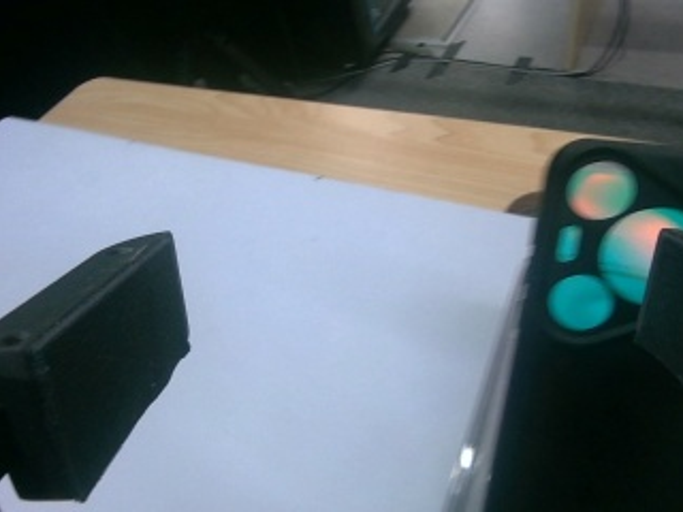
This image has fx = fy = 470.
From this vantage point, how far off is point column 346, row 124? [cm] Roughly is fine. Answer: Approx. 40 cm
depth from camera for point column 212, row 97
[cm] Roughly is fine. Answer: Approx. 48 cm
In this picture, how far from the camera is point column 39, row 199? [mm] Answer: Approx. 415 mm
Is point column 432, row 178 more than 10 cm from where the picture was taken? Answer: Yes
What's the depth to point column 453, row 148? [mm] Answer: Approx. 349 mm
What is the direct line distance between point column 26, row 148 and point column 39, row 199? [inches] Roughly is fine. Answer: Approx. 4 in
